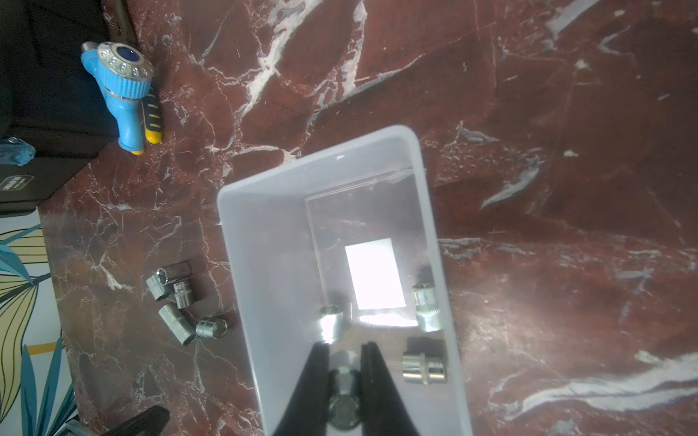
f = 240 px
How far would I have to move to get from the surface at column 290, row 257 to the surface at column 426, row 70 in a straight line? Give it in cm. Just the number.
14.4
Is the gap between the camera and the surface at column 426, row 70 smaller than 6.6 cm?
No.
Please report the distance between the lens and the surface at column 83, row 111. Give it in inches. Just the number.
9.9
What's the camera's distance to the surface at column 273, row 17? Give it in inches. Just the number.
7.6
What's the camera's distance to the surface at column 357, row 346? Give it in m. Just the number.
0.188
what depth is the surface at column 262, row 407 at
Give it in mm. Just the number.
137
